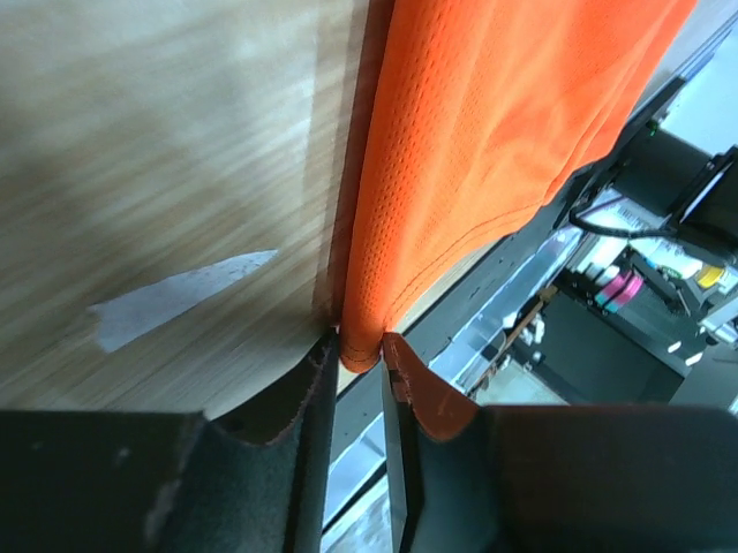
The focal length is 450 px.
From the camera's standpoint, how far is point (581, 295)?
4387mm

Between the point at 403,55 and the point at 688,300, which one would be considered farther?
the point at 688,300

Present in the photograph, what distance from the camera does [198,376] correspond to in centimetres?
10.0

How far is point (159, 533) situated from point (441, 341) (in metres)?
0.308

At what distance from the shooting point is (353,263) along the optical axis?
0.387 ft

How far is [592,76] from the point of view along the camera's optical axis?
0.177 metres

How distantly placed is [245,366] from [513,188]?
5.32 inches

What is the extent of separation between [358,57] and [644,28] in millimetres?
170

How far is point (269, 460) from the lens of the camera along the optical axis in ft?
0.155

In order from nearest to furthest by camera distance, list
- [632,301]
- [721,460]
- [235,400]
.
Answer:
1. [721,460]
2. [235,400]
3. [632,301]

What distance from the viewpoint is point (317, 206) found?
0.092 meters

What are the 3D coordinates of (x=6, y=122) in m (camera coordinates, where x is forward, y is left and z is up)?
(0.041, 0.034, 0.014)

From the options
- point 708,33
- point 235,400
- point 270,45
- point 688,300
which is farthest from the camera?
point 688,300

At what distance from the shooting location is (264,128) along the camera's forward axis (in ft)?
0.219

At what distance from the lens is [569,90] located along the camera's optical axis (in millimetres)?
173

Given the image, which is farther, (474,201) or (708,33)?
(708,33)

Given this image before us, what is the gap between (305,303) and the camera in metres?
0.119

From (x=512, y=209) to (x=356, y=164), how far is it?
13.1 centimetres

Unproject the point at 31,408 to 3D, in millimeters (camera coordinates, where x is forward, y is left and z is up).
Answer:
(67, 51, -19)

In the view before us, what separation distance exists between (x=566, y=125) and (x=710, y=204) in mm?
239

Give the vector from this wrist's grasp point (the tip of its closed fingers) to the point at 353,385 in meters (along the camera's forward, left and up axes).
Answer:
(0.075, 0.005, -0.034)

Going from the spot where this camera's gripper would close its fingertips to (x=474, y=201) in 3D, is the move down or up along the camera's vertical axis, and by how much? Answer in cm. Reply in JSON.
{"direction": "up", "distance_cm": 4.7}

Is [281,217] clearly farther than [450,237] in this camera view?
No

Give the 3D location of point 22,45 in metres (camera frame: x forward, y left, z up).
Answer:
(0.039, 0.030, 0.020)

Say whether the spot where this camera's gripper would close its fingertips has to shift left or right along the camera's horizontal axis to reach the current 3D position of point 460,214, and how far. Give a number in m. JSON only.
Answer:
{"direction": "right", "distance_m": 0.035}

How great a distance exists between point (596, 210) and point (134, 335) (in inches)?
17.24

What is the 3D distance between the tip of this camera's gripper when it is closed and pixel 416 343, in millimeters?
128
